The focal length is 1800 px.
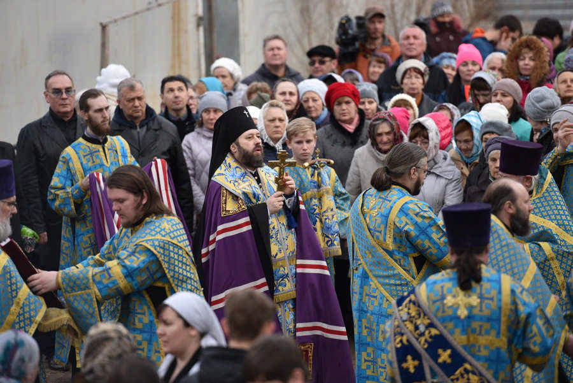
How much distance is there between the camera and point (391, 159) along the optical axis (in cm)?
1123

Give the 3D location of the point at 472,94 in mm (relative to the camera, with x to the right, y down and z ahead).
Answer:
(1906, -994, 18437)

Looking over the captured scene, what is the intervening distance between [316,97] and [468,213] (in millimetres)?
10445

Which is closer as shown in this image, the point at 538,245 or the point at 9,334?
the point at 9,334

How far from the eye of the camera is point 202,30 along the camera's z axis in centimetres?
2508

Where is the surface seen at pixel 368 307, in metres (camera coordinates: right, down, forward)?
(0.53, 0.75, 11.61)

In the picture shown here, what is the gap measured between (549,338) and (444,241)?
241 centimetres

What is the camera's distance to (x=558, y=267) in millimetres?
11250

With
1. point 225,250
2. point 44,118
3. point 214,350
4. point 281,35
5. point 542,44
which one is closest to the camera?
point 214,350

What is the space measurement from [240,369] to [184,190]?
8.58 meters

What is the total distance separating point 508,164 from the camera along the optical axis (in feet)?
37.8

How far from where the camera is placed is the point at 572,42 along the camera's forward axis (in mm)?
20984

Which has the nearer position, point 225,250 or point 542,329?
point 542,329

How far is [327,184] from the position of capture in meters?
14.9

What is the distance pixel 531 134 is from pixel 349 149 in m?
1.84

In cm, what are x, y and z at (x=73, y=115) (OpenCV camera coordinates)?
(-190, -68, 1605)

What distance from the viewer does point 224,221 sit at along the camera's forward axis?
12289 millimetres

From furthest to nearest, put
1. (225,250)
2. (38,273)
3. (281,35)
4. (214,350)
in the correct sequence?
1. (281,35)
2. (225,250)
3. (38,273)
4. (214,350)

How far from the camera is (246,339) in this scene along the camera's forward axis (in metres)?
7.82

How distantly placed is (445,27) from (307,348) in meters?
12.4

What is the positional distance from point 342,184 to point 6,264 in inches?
304

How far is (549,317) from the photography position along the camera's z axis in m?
8.95

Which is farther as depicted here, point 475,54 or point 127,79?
point 475,54
